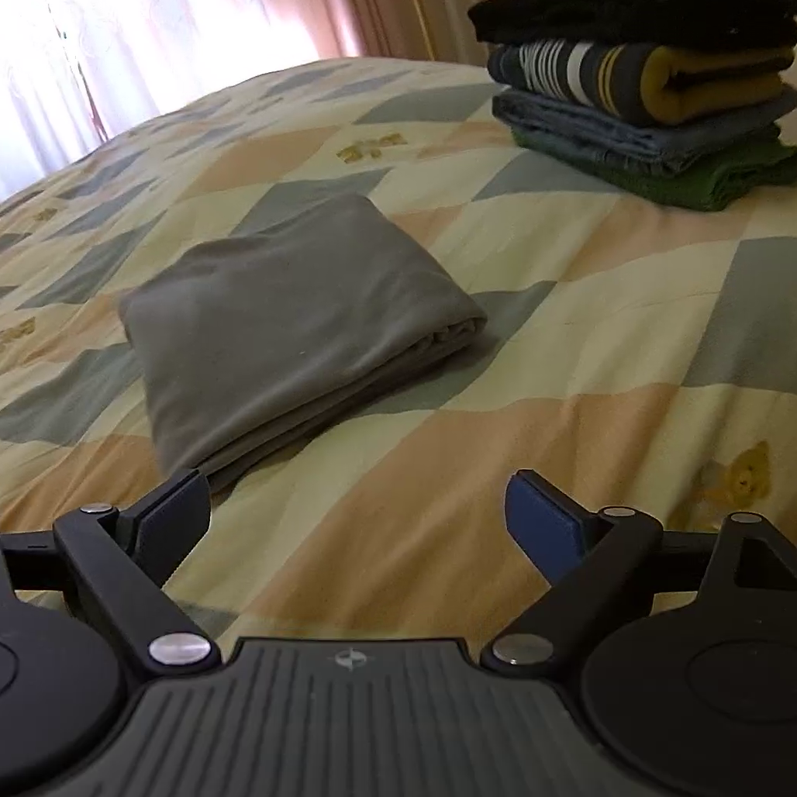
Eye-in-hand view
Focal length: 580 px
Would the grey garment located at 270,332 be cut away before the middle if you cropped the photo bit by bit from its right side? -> no
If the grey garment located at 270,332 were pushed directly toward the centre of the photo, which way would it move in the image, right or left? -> right
